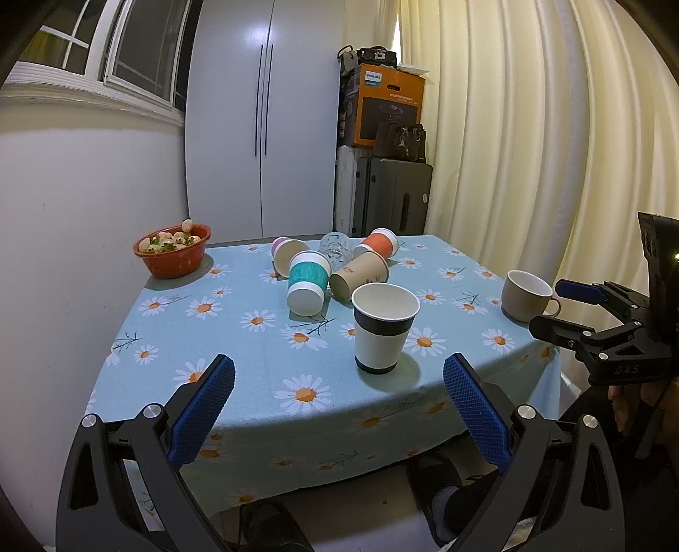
### Distance of pixel 372,91 relative to the beige mug near 526,295? I need it in centimetres. Digits only.
142

### camera to pixel 238,308 distance pls
I need it in centimetres. Digits only.
41

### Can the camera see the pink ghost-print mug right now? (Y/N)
N

### In the actual world, pixel 379,331 is how far from the daisy tablecloth near 255,340? I need it in centimetres. Digits only.
18

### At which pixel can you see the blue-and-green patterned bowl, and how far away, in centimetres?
Not in frame

